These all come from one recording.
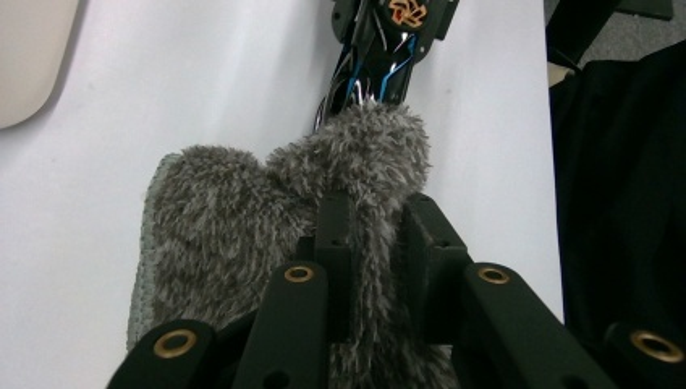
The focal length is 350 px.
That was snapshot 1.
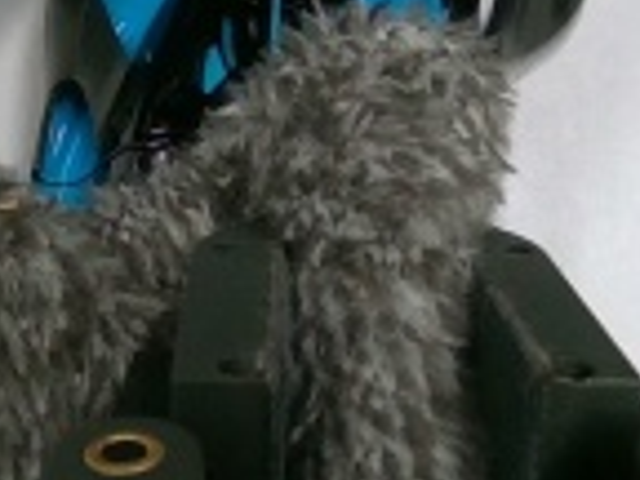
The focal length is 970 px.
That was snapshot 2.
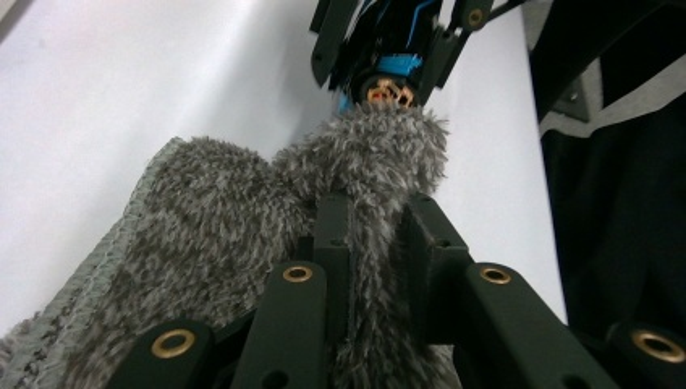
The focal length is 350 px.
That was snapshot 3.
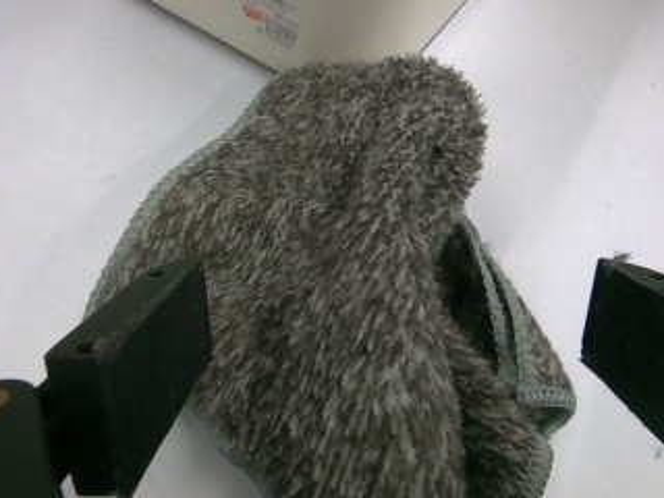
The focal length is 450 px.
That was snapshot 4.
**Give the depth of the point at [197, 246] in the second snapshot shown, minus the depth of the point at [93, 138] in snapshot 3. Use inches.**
-2.7

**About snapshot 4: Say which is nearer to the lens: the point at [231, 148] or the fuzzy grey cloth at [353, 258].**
fuzzy grey cloth at [353, 258]

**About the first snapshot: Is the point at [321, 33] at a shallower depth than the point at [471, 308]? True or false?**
false

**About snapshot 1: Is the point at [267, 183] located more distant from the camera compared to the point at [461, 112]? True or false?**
false

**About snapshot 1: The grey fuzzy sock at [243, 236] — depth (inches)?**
3.8

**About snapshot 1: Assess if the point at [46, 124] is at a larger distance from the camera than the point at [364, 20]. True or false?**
true

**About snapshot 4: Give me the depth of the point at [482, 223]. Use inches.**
7.5

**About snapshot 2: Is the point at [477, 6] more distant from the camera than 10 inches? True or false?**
false

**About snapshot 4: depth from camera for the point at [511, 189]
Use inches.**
7.9

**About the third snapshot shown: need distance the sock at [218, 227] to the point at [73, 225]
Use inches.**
3.3

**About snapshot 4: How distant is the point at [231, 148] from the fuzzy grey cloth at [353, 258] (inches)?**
3.2

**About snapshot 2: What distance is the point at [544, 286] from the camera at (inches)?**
3.4

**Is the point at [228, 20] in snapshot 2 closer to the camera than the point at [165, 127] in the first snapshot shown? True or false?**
true

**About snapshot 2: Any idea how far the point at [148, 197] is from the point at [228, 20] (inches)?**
2.5

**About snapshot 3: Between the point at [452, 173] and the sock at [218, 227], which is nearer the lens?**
sock at [218, 227]

